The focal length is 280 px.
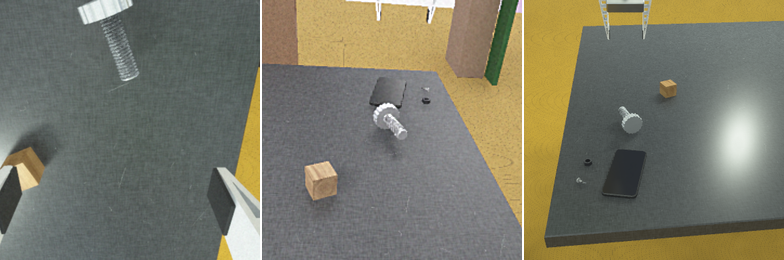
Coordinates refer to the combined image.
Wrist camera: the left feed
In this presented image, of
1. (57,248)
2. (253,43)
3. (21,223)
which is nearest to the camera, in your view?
(253,43)

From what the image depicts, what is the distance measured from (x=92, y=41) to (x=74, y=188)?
0.197 m

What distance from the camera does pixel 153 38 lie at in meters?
0.286

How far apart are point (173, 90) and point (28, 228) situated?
29.0 centimetres

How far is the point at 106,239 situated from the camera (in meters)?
0.424

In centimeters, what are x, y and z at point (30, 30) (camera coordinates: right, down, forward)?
(-10.1, -10.0, 27.5)

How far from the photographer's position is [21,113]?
316 millimetres

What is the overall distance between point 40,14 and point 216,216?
0.254m

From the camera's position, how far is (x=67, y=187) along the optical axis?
372mm

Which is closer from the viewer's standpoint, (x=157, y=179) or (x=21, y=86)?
(x=21, y=86)

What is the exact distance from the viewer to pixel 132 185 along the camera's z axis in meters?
0.376

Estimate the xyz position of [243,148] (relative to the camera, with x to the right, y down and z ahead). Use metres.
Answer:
(0.500, 0.079, 1.244)

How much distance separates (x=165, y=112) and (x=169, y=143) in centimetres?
4.3

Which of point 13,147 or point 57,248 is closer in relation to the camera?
point 13,147

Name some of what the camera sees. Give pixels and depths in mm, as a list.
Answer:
- bolt [112,32]: 251 mm
- cube [25,167]: 311 mm

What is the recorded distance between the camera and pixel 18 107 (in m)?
0.313

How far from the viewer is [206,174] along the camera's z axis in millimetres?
374

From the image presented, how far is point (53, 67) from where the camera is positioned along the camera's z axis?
294 millimetres
